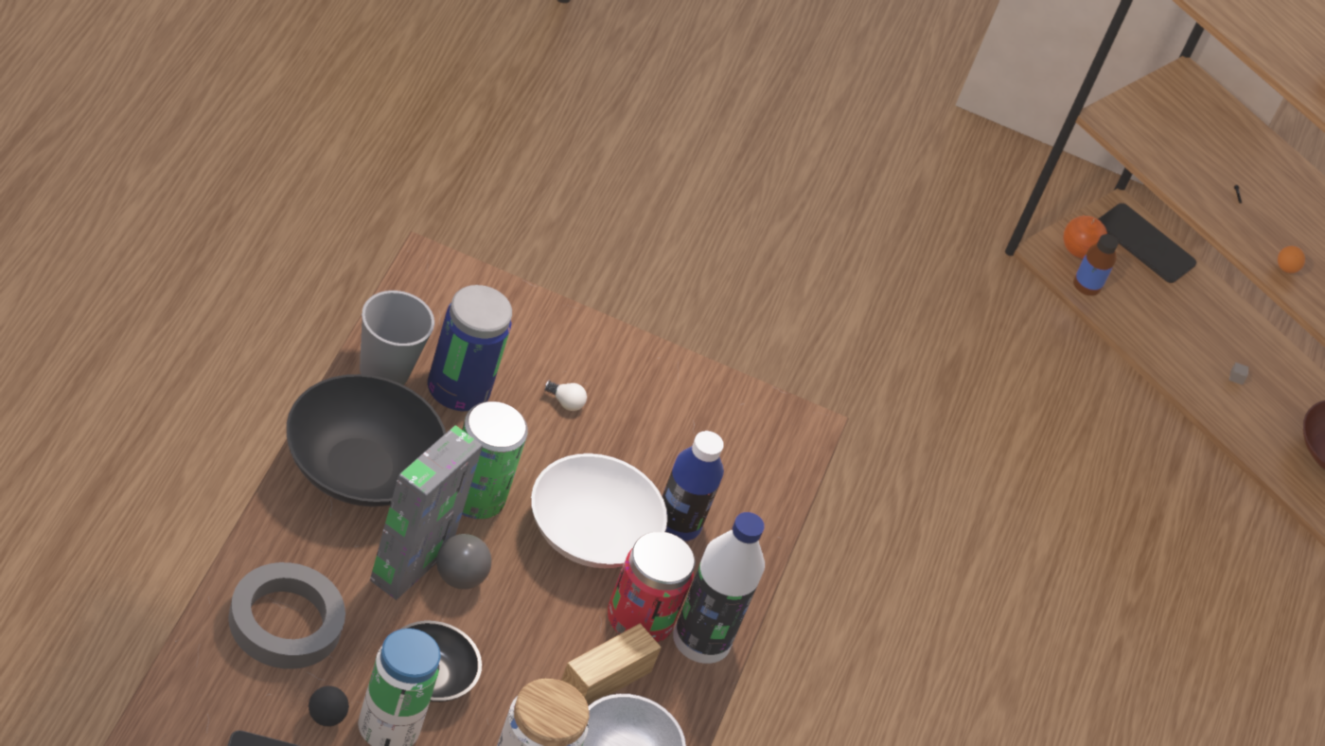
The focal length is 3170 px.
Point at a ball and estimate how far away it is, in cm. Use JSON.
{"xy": [464, 561], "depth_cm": 322.4}
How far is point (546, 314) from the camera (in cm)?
354.2
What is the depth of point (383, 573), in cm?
322.1
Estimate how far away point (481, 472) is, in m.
3.267
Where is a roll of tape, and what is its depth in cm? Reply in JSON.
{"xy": [279, 647], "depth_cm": 313.4}
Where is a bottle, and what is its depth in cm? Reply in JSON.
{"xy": [721, 592], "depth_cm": 318.8}
